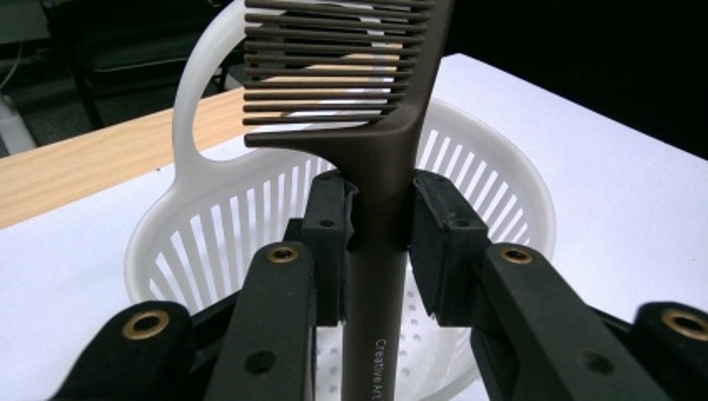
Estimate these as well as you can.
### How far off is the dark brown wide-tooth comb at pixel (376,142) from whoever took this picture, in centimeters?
approximately 9.6cm

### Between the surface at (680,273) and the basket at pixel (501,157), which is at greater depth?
the surface at (680,273)

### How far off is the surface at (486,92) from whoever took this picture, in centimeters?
approximately 40.5cm

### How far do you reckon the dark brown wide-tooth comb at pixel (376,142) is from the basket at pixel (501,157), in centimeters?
approximately 7.5cm

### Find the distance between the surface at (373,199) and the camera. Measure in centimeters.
approximately 9.9cm

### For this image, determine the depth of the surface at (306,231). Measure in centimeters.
approximately 7.8cm

